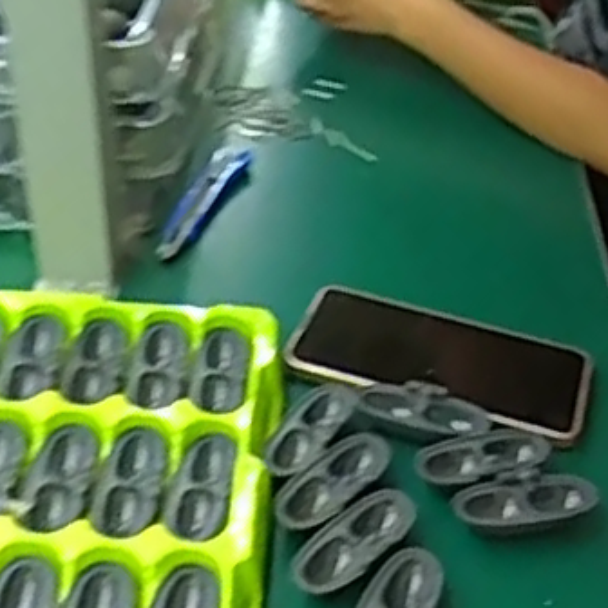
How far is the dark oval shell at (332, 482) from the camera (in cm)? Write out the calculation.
Edge pixels: (279, 523), (386, 440)
Actual span across the view ≈ 6.3 cm
Span in the image = √((386 − 279)² + (523 − 440)²) = 135 px
Focal length ≈ 1020 px
Depth = focal length × actual span / span in the image = 1020 × 6.3 / 135 = 47.6 cm
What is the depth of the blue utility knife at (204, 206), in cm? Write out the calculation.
Edge pixels: (245, 147), (158, 259)
Actual span across the view ≈ 9.3 cm
Span in the image = √((245 − 158)² + (259 − 147)²) = 142 px
Depth = focal length × actual span / span in the image = 1020 × 9.3 / 142 = 66.8 cm
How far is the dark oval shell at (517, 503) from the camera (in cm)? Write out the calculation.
Edge pixels: (455, 513), (599, 493)
Actual span across the view ≈ 6.9 cm
Span in the image = √((599 − 455)² + (513 − 493)²) = 145 px
Depth = focal length × actual span / span in the image = 1020 × 6.9 / 145 = 48.5 cm
